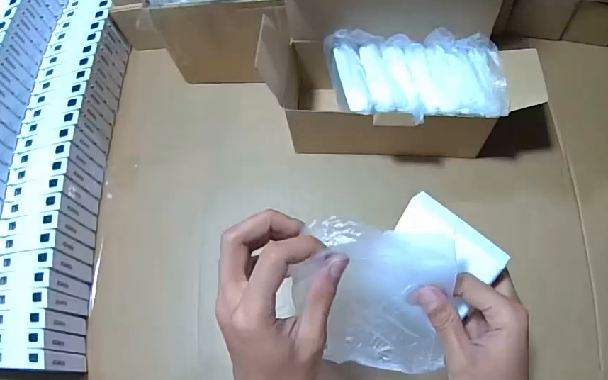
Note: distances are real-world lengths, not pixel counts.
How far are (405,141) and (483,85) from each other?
117mm

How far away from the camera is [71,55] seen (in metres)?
0.511

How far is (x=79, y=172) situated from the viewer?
477 mm

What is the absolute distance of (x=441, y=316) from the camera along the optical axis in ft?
0.937

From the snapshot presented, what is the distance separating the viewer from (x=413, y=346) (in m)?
0.312

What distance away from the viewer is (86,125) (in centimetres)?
49.5

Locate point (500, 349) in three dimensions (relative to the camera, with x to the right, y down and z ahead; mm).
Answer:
(133, 106, 260)

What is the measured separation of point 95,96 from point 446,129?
441 millimetres

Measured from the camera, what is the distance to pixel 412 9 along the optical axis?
404 mm

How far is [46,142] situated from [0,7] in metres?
0.221

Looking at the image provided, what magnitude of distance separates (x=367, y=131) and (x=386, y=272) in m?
0.232

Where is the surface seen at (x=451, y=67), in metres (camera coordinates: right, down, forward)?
(0.151, -0.130, 0.425)

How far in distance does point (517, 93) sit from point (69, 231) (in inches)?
19.89

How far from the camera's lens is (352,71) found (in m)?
0.441

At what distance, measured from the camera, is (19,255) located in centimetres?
41.3

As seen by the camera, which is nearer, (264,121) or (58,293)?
(58,293)

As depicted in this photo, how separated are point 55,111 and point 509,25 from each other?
602 mm

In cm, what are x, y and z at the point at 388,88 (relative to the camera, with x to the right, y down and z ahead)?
(8.4, -10.2, 42.5)

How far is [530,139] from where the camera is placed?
1.623ft
